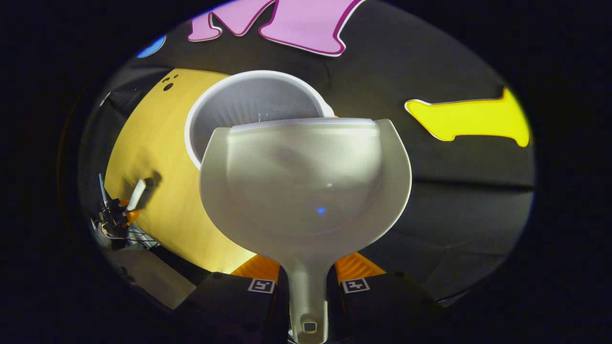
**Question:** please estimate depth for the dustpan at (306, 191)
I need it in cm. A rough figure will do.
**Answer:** Approximately 16 cm.

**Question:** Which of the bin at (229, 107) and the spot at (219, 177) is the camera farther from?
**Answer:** The bin at (229, 107).

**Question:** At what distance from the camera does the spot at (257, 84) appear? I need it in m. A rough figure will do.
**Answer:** That's 0.23 m.

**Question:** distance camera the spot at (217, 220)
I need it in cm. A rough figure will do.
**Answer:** Roughly 11 cm.

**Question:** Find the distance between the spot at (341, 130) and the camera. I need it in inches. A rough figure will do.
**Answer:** I'd say 6 in.

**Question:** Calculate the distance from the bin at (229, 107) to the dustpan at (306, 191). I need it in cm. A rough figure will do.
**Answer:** That's roughly 25 cm.

